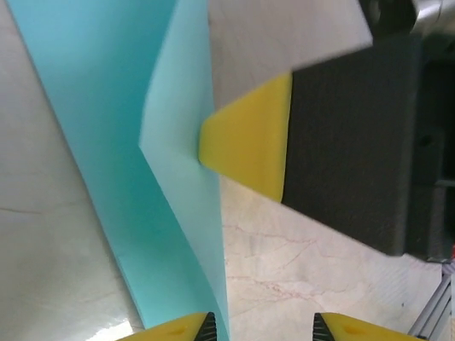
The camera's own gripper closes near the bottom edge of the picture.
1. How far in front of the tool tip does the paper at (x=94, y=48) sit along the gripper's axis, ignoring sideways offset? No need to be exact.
about 0.05 m
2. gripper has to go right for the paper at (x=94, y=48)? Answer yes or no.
no
